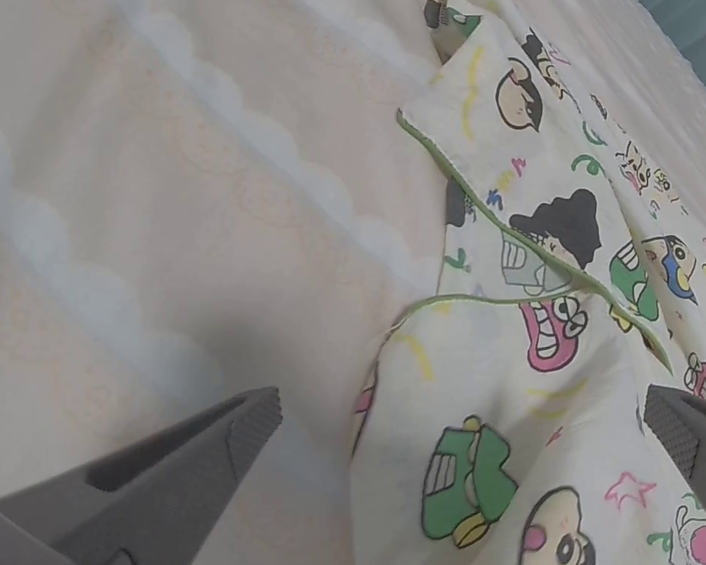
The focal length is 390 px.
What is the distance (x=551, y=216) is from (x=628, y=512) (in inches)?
5.40

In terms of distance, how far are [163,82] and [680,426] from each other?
0.183m

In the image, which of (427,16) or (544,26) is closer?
(427,16)

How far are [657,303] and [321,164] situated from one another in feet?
0.666

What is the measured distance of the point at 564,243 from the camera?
16.9 centimetres

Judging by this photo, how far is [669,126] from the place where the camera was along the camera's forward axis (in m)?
0.373

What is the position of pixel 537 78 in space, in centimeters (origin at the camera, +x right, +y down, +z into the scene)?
(9.2, -10.4, 16.4)

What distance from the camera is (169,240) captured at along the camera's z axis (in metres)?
0.115

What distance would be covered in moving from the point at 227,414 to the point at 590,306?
0.162 meters

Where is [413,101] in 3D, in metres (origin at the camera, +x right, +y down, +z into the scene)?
(0.024, -0.077, 0.154)

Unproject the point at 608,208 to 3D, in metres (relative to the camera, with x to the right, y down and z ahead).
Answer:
(0.137, -0.037, 0.177)

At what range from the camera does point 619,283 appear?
0.579ft

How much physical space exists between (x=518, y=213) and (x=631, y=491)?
132 millimetres

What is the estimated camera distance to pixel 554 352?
157 millimetres

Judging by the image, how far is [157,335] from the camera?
0.107m

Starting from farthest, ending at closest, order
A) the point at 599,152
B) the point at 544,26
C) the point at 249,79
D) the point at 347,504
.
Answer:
the point at 544,26, the point at 599,152, the point at 249,79, the point at 347,504

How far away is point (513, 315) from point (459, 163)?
71mm

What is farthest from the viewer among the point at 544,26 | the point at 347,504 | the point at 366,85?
the point at 544,26

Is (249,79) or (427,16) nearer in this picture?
(249,79)

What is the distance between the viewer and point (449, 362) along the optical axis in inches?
5.05

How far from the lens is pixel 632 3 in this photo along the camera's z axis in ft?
1.947

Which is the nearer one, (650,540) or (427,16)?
(650,540)

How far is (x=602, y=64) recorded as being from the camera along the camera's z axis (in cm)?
31.7
